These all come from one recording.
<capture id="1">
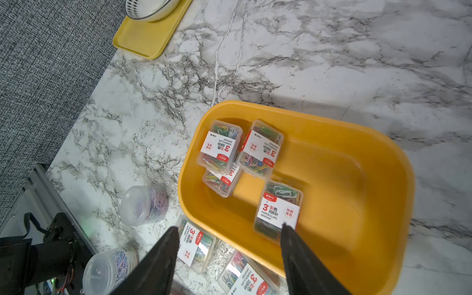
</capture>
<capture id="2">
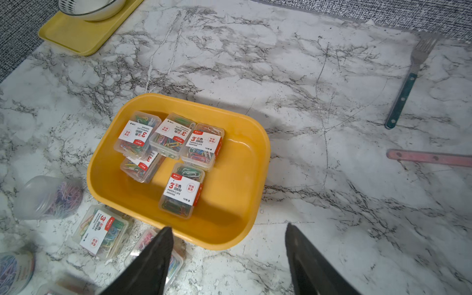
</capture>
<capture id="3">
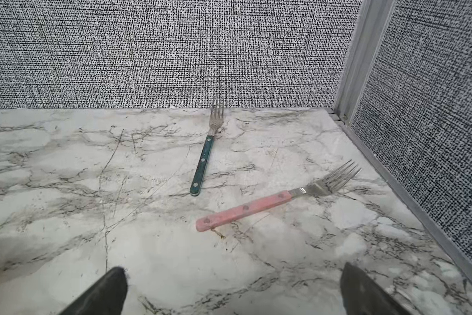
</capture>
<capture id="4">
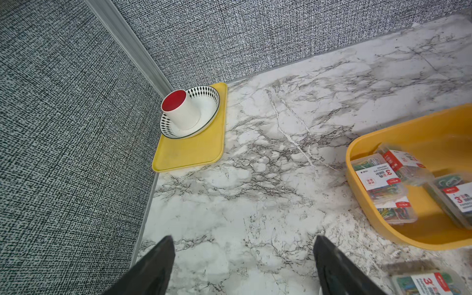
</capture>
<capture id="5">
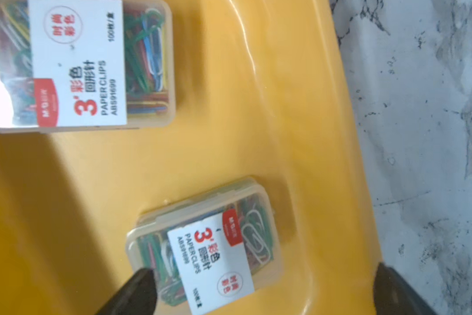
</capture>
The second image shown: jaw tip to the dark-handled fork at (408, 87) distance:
40.0 centimeters
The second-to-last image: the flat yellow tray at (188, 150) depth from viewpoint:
46.0 centimeters
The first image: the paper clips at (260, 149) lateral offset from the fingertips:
4.2 centimeters to the right
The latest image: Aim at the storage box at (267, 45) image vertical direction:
up
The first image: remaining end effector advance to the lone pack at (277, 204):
10.1 centimeters
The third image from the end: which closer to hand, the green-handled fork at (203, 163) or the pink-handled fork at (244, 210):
the pink-handled fork
